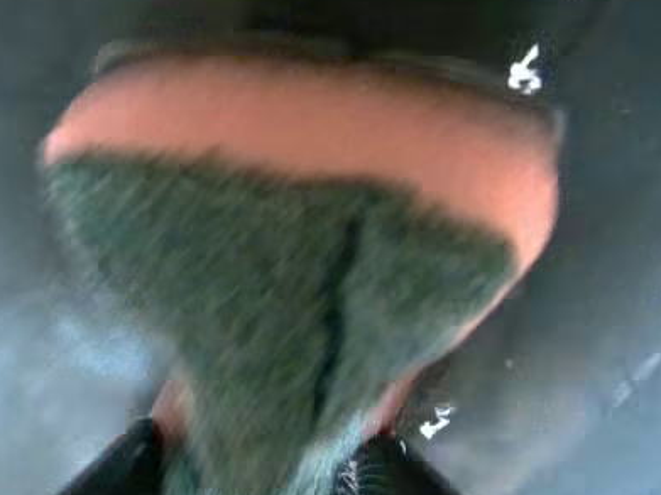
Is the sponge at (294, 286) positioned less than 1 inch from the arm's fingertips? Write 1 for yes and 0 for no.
0
